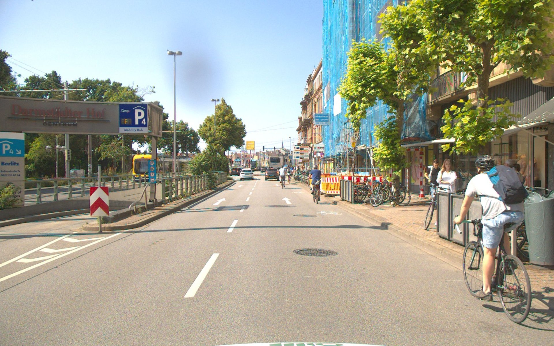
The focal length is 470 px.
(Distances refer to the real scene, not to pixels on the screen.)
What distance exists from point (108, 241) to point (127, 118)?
8.22 meters

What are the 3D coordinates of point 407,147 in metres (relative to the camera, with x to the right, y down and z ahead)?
(6.01, -1.02, 22.17)

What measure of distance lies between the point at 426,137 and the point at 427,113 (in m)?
1.13

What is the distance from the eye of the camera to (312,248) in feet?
30.0

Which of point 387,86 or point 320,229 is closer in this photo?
point 320,229

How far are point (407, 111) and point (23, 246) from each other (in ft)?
56.6

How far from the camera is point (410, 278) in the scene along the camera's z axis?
683 cm

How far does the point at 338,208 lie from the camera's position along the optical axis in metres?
19.2

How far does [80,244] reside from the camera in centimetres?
1033

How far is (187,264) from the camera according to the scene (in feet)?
25.1

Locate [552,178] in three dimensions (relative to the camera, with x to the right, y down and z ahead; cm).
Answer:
(788, 25, 1356)

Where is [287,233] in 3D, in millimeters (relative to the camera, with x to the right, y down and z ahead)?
(146, 1462, 11336)

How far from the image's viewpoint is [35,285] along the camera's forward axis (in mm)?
6537

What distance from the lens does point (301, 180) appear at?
161 ft

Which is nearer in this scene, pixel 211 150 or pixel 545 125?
pixel 545 125

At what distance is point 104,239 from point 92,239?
27 cm

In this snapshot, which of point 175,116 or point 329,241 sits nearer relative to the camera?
point 329,241

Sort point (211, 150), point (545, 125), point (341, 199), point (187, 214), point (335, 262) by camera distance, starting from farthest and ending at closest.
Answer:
1. point (211, 150)
2. point (341, 199)
3. point (187, 214)
4. point (545, 125)
5. point (335, 262)

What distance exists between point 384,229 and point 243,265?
6059mm

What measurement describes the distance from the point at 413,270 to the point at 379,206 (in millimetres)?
10712

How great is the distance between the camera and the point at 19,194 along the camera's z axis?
16.4 meters

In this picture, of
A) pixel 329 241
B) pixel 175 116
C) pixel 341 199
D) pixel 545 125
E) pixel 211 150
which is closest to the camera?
pixel 329 241

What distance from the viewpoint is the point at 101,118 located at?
58.4ft
